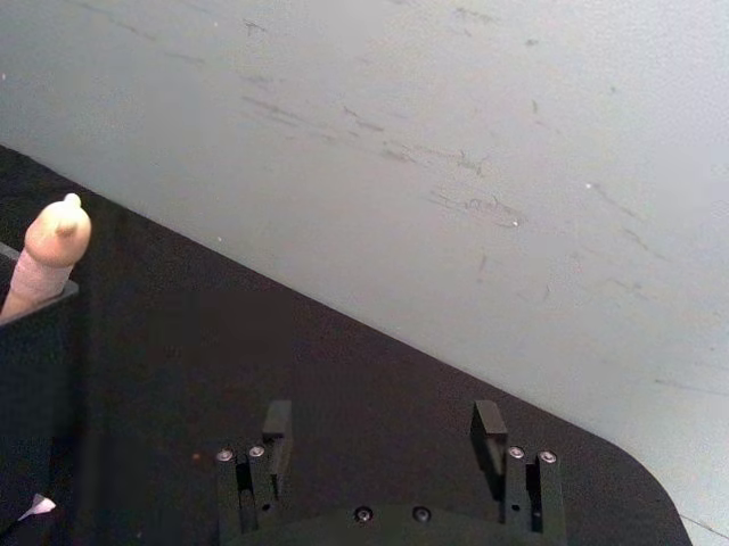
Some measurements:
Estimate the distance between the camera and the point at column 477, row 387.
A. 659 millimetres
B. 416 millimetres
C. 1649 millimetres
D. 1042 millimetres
B
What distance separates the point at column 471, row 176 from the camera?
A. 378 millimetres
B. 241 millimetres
A
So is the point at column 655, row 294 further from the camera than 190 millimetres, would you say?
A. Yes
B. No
A
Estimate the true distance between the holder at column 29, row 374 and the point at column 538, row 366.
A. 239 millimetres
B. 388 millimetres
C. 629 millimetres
B
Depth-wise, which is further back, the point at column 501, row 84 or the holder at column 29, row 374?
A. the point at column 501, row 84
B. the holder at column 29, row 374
A
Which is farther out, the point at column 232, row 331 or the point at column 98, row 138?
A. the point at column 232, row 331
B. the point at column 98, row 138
B
